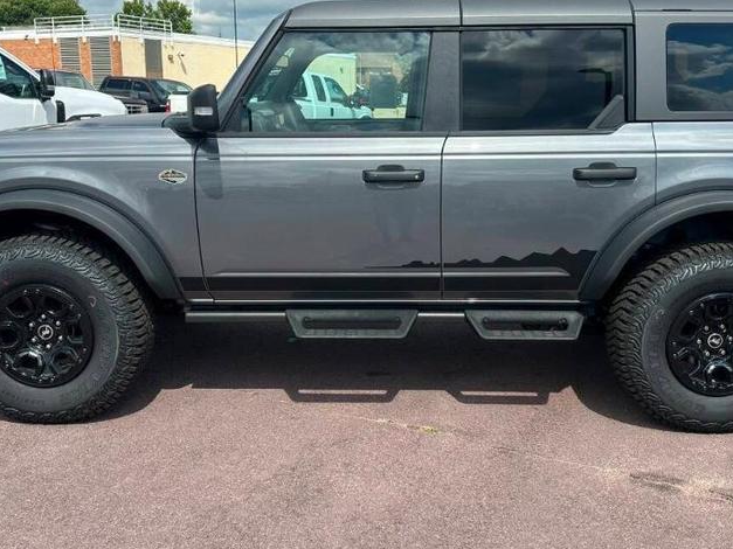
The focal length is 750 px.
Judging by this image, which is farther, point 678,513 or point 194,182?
point 194,182

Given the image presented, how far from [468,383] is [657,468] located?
1198mm

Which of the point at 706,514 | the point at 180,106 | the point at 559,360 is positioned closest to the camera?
the point at 706,514

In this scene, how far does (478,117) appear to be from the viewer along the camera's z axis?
3.45 m

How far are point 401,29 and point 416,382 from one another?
1.90 metres

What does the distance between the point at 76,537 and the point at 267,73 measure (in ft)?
6.93

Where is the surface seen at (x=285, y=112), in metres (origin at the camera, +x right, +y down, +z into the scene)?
(-0.38, -0.77, 3.55)

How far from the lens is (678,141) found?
329 centimetres

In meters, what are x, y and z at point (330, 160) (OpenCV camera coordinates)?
(-0.16, -0.52, 3.38)

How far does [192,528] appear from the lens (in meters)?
2.84

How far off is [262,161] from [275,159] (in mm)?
60

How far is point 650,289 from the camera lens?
3408 mm

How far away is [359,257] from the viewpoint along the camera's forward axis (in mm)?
3479

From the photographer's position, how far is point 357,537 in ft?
9.10

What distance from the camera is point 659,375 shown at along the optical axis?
11.3ft

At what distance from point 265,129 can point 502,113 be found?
1112mm

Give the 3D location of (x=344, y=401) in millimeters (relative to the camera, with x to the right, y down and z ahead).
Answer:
(-114, 656, 3939)

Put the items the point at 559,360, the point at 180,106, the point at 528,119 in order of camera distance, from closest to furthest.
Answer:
1. the point at 528,119
2. the point at 559,360
3. the point at 180,106

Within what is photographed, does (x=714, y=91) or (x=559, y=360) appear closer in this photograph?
(x=714, y=91)

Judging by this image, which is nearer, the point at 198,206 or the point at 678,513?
the point at 678,513

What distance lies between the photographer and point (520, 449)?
342 cm

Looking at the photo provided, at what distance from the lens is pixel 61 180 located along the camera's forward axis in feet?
11.4

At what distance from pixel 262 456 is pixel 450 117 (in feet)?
5.74
